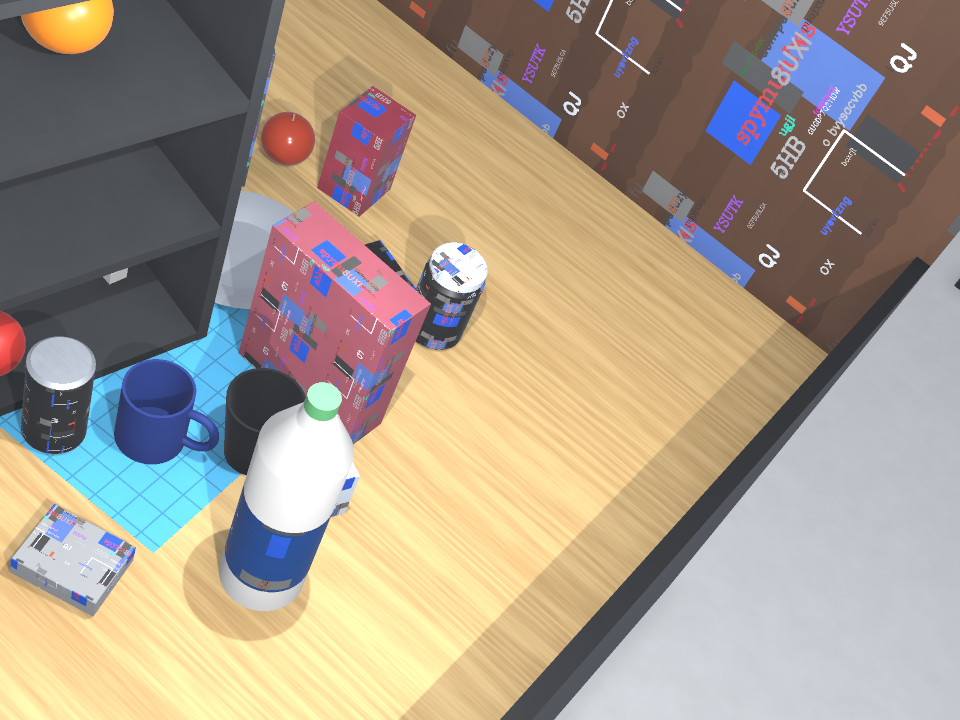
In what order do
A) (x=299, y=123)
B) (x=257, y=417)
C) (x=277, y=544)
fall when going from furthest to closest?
(x=299, y=123), (x=257, y=417), (x=277, y=544)

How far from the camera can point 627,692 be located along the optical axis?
2.206 m

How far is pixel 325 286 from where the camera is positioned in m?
1.416

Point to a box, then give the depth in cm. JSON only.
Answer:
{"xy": [365, 150], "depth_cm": 170.0}

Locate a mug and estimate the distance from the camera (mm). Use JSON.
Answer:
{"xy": [159, 398], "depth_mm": 1490}

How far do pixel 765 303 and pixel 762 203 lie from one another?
0.501 ft

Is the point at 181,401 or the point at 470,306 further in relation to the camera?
the point at 470,306

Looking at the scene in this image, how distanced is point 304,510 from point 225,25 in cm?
45.7

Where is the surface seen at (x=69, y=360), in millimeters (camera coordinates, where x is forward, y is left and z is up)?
(1364, 405, 0)

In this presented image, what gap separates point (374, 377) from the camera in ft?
4.738

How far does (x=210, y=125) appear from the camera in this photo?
4.520 ft

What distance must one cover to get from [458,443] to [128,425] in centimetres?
38.2

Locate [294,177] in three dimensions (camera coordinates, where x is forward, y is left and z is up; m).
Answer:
(1.785, 0.240, 0.236)

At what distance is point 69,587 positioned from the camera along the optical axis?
132.0 centimetres

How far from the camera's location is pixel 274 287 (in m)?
1.475

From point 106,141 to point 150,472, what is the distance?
1.284 ft

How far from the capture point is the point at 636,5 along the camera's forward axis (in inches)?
70.36

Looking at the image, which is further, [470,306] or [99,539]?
[470,306]

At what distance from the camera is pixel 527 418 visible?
5.425 ft
